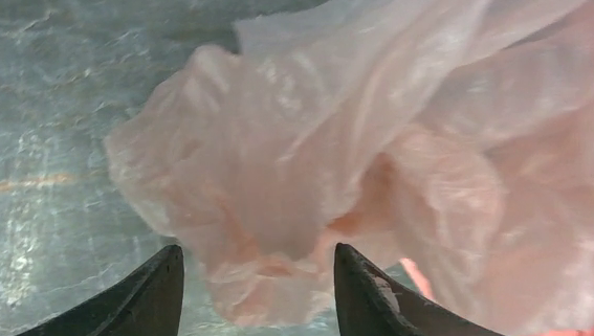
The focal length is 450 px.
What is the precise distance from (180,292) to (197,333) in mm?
165

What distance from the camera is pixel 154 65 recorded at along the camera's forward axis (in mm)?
280

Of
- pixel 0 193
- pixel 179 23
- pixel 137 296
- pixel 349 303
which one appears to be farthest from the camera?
pixel 179 23

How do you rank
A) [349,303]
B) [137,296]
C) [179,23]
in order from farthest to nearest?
1. [179,23]
2. [349,303]
3. [137,296]

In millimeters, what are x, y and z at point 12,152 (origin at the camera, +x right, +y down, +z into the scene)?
(-165, -9, 250)

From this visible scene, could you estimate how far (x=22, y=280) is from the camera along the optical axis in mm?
252

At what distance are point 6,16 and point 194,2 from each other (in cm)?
10.8

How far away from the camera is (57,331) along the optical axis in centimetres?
7.6

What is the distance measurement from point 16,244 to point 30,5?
138 mm

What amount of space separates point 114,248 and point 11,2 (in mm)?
153

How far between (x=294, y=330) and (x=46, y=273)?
0.555 feet

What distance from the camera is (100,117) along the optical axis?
0.268m

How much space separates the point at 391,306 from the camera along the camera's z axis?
9.3 centimetres

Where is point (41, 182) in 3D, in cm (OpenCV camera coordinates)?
(-15.1, 0.8, 25.6)

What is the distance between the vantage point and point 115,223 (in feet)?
0.892

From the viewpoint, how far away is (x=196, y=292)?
0.956 ft

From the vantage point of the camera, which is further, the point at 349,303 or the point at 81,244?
the point at 81,244

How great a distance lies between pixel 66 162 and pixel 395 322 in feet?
0.781

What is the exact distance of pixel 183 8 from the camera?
287 mm

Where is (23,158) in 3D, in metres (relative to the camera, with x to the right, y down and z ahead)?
(-0.159, -0.006, 0.252)

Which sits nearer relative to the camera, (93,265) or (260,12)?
(93,265)

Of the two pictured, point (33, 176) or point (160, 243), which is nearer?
point (33, 176)

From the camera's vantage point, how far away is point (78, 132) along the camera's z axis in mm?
263
